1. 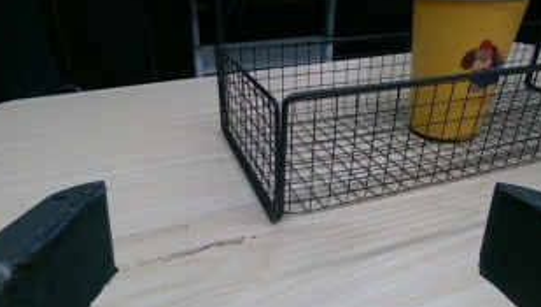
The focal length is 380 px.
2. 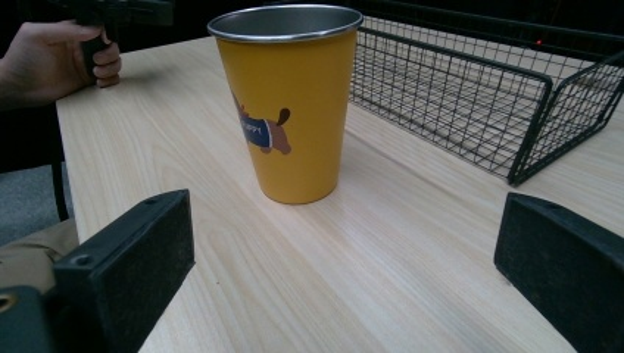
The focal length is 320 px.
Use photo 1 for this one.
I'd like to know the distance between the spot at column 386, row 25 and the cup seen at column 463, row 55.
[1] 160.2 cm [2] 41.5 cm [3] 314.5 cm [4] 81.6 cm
1
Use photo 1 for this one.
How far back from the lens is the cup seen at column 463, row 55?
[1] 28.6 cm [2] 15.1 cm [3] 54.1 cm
1
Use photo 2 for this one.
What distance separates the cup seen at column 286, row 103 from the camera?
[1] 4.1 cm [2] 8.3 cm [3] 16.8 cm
3
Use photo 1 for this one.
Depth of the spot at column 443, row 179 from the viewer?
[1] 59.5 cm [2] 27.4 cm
2
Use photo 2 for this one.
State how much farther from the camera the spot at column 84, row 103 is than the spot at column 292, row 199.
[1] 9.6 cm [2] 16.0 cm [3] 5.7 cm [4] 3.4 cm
2
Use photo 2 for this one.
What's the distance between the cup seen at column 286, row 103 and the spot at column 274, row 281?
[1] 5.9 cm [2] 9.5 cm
2
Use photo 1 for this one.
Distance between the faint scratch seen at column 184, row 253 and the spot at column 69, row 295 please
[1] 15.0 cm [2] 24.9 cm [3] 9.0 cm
1
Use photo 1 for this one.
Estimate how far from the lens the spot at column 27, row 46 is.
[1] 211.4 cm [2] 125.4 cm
2
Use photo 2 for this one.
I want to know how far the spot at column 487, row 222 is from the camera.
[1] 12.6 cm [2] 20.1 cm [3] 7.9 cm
2
